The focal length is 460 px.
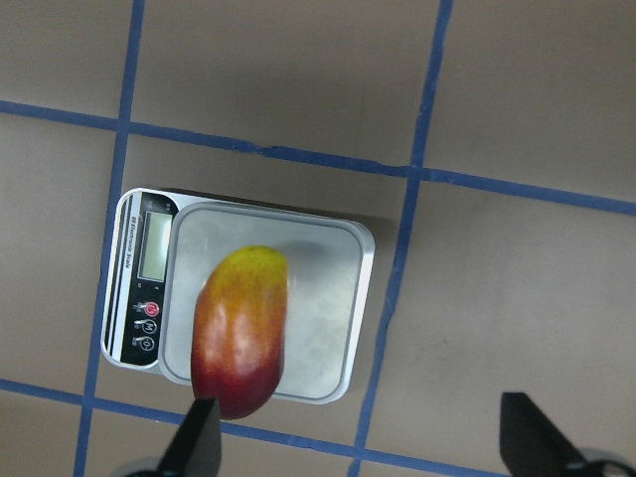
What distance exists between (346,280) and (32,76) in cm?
30.9

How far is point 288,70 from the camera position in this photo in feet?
1.210

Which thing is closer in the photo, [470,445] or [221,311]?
[221,311]

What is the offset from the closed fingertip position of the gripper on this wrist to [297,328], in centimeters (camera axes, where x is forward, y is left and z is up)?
(18.8, 3.0, -0.9)

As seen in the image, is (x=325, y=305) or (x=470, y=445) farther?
(x=470, y=445)

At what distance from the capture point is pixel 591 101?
0.359 metres

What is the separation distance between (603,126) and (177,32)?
0.346 metres

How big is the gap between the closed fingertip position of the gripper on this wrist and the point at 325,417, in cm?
25.0

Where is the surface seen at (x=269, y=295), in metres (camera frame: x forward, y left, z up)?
(0.298, 0.033, -0.036)

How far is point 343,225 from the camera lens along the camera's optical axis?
1.113 feet

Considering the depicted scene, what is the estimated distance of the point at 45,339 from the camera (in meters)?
0.399

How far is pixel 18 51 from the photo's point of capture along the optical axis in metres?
0.379

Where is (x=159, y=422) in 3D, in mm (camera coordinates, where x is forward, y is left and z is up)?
(399, 140, -158)

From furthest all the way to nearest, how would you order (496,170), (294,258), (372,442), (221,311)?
1. (372,442)
2. (496,170)
3. (294,258)
4. (221,311)

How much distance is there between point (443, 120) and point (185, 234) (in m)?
0.220

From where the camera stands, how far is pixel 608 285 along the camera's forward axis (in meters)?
0.372

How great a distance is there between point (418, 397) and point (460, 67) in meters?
0.271

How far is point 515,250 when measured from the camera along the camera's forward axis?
14.67 inches

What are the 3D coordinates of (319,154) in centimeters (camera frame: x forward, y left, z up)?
(37.4, 0.1, 7.0)

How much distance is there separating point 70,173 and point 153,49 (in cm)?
12.4

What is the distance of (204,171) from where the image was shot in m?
0.379

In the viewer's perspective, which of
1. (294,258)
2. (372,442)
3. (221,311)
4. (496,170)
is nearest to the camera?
(221,311)

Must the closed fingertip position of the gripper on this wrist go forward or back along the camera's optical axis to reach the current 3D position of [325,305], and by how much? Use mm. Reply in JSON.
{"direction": "forward", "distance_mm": 185}

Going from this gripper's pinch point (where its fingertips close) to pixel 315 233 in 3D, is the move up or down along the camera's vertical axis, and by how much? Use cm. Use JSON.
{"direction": "up", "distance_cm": 6.3}

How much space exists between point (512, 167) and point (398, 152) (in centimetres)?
9.1

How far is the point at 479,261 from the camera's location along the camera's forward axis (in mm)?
375
